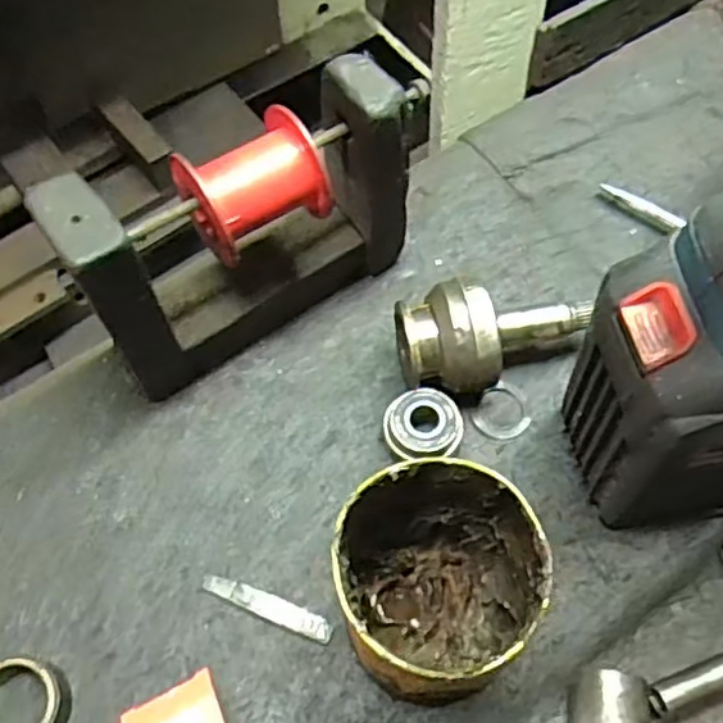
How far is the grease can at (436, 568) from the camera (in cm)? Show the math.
Edge pixels: (437, 456), (437, 703)
Physical span: about 10.0 cm
Span in pixels = 703 - 456 = 247 px
Focal length: about 760 px
Depth = focal length * physical span / span in pixels = 760 * 10.0 / 247 = 30.8 cm
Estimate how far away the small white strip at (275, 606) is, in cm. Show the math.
Edge pixels: (204, 577), (332, 634)
Physical span: about 6.6 cm
Span in pixels = sqrt((332 - 204)^2 + (634 - 577)^2) = 140 px
Depth = focal length * physical span / span in pixels = 760 * 6.6 / 140 = 35.8 cm
